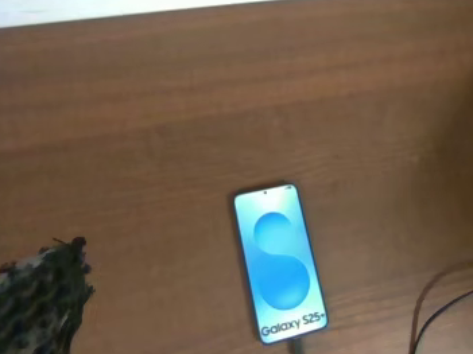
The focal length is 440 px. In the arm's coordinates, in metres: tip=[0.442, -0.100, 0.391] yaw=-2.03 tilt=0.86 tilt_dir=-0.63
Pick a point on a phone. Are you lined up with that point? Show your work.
Phone: at (270, 217)
Going straight down, the gripper lands at: (220, 289)
Gap right in the picture ~ 0.050 m
Gap up in the picture ~ 0.075 m
Picture right, in the arm's axes = (cos(yaw), sin(yaw)) = (cos(-2.03), sin(-2.03)) = (-0.443, -0.896)
Picture up, in the arm's axes = (-sin(yaw), cos(yaw)) = (0.896, -0.443)
Move = gap right * picture right + gap up * picture up = 0.050 * (-0.443, -0.896) + 0.075 * (0.896, -0.443) = (0.045, -0.078) m
Target = tip + move = (0.442, -0.100) + (0.045, -0.078) = (0.487, -0.178) m
Distance to move = sqrt(0.045**2 + (-0.078)**2) = 0.090 m
Lined up (within 0.02 m)? 0.090 >= 0.02, so no
